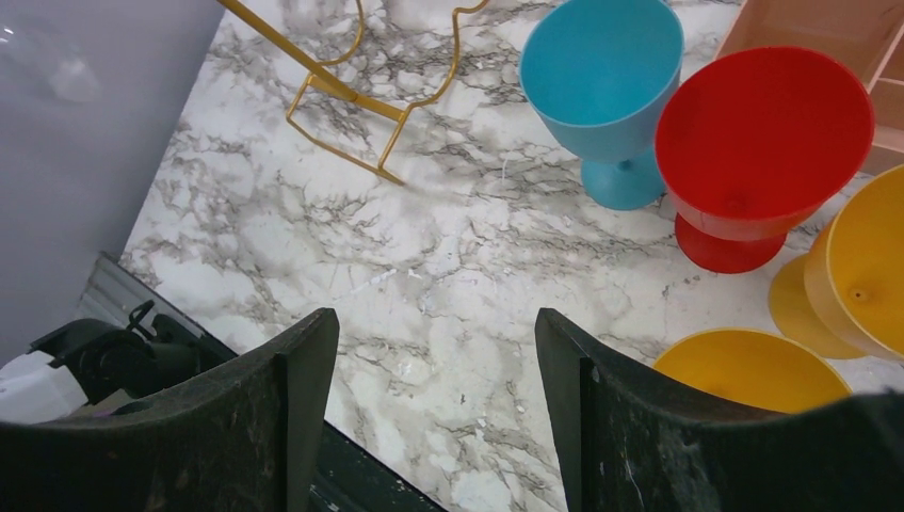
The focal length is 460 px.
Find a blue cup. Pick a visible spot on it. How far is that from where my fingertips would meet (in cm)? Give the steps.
Where the fingertips would meet: pixel (438, 317), depth ≈ 14.9 cm
Blue cup: pixel (603, 48), depth ≈ 27.9 cm
Forward = object depth - fingertip depth = 27.9 - 14.9 = 13.0 cm
Right of the fingertips ≈ 9.6 cm
Down from the fingertips ≈ -14.6 cm
Total distance = √(forward² + right² + down²) = √(13.0² + 9.6² + (-14.6)²) = 21.8 cm
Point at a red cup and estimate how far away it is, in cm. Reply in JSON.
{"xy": [763, 132], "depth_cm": 23.6}
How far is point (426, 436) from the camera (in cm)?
42.5
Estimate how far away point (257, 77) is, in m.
0.62
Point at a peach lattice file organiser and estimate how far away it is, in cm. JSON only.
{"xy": [852, 29], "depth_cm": 27.3}
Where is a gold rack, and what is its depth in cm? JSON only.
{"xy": [397, 114], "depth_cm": 49.8}
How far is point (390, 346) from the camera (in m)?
0.46
